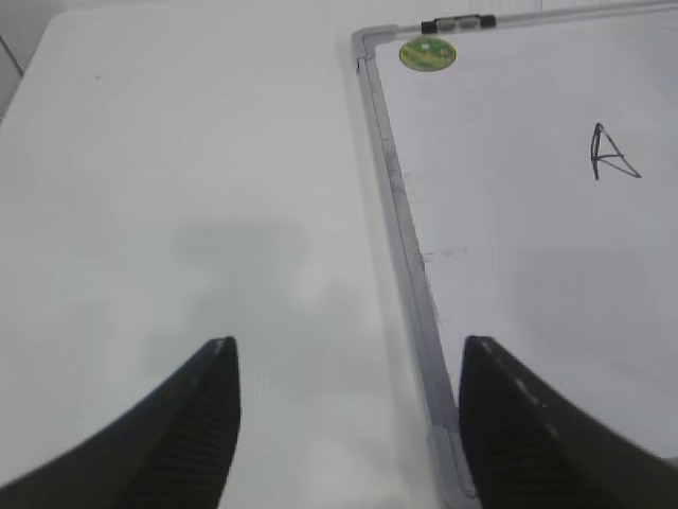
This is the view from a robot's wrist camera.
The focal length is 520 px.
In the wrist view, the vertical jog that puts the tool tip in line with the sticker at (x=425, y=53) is two inches up.
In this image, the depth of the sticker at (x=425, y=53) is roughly twenty inches.
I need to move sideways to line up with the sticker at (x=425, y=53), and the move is three inches right.
